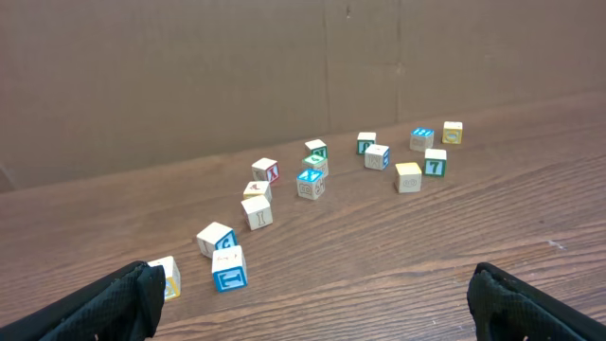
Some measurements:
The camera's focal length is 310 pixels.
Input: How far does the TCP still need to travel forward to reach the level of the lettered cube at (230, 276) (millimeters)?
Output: Looks like 156mm.
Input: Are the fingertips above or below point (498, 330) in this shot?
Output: The fingertips appear above point (498, 330) in the shot.
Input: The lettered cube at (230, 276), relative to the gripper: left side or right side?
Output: It's left for the lettered cube at (230, 276).
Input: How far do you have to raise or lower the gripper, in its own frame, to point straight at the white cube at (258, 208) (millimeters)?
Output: You'd move 139mm down.
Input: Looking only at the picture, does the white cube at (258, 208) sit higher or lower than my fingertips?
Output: The white cube at (258, 208) is higher in the picture.
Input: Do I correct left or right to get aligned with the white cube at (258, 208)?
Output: Should be left.
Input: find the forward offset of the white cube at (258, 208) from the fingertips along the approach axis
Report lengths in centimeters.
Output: About 25.3cm.
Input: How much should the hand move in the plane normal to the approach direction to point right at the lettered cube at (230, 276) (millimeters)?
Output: Go 72mm to the left and 154mm down.
